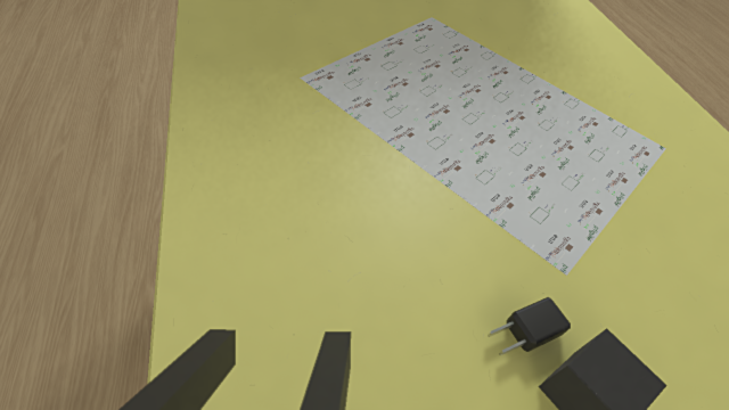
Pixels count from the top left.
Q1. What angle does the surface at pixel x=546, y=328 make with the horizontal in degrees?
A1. 2 degrees

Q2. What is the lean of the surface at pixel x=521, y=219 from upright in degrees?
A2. 90 degrees

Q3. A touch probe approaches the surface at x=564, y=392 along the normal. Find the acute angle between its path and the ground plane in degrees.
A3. 0 degrees

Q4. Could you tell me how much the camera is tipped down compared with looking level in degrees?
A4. 51 degrees

